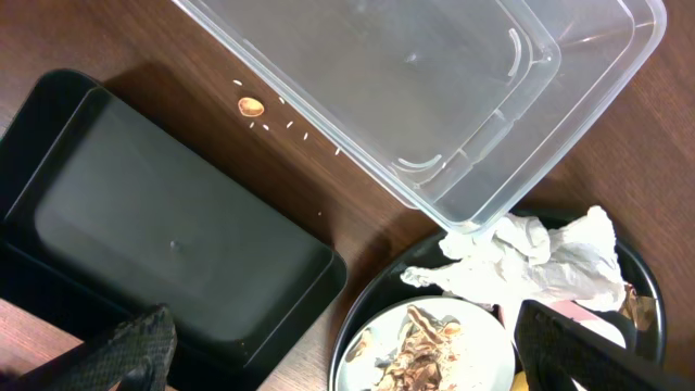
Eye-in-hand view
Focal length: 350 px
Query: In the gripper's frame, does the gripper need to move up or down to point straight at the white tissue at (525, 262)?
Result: down
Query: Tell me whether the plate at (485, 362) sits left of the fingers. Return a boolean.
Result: false
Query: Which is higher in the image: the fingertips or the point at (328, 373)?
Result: the fingertips
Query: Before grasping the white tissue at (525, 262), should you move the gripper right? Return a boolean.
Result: true
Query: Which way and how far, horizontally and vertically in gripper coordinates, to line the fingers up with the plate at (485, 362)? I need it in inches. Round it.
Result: right: 6 inches / down: 10 inches
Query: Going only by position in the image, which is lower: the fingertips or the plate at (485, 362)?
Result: the plate at (485, 362)
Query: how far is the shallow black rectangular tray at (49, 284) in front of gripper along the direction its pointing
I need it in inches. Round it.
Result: roughly 7 inches
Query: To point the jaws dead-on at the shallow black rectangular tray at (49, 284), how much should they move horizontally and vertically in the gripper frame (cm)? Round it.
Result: left: 26 centimetres / down: 13 centimetres
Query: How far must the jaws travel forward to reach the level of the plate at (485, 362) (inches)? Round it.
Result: roughly 7 inches
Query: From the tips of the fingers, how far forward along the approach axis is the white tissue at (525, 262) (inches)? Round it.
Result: roughly 7 inches
